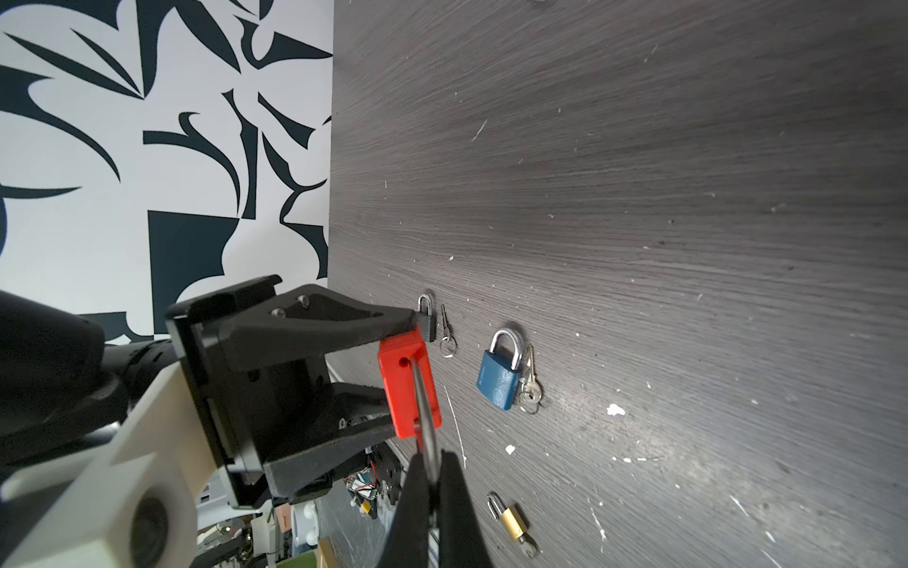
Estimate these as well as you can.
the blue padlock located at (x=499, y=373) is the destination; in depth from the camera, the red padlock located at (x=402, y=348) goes farther
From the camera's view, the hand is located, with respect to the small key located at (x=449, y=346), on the left.
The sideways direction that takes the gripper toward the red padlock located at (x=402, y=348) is left.
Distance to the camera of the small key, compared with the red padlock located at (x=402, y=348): farther.
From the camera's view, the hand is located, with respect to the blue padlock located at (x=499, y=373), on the left.
